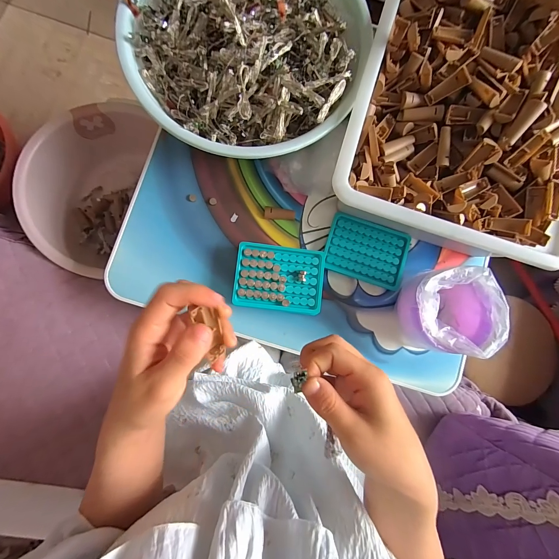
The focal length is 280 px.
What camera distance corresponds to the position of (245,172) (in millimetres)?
467

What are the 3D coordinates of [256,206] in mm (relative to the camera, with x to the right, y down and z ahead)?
(-38, -119, 463)

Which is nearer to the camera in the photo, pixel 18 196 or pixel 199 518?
pixel 199 518

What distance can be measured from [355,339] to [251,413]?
0.650 feet

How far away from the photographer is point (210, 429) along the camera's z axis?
360 mm

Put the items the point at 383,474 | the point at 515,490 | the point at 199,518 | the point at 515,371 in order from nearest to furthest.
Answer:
the point at 383,474 < the point at 199,518 < the point at 515,490 < the point at 515,371

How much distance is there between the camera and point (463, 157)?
373mm

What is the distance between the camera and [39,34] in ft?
3.132

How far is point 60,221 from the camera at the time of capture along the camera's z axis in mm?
576

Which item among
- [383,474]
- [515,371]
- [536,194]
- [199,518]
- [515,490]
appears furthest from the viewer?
[515,371]

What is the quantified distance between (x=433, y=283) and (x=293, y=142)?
0.255 metres

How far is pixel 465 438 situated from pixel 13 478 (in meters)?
0.706

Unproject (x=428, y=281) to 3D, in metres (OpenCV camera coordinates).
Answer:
(0.191, 0.002, 0.362)

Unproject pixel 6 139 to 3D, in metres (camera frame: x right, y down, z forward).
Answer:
(-0.793, -0.408, 0.823)

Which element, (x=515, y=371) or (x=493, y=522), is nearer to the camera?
(x=493, y=522)

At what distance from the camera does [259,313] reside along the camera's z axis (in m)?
0.465

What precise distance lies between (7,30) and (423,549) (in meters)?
1.633

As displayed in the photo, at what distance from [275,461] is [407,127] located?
46.4 cm

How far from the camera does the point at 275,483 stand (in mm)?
263

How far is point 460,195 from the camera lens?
1.217ft

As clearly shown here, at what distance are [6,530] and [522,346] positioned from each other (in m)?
1.082

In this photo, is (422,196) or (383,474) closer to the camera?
(383,474)

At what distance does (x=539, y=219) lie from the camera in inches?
14.55
